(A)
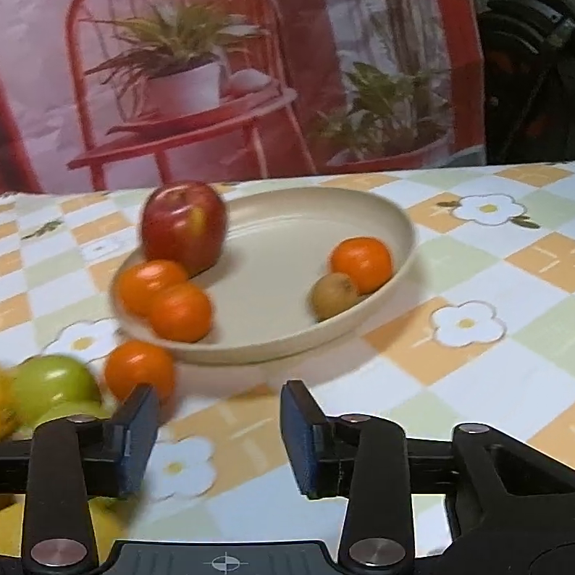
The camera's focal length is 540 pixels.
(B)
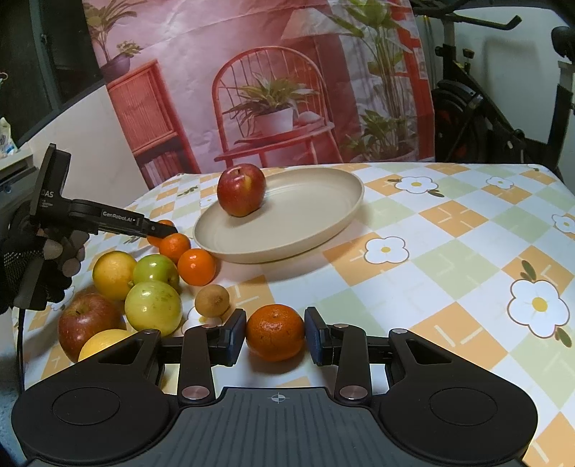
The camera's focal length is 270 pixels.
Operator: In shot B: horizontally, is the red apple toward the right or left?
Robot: left
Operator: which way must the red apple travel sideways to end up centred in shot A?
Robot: right
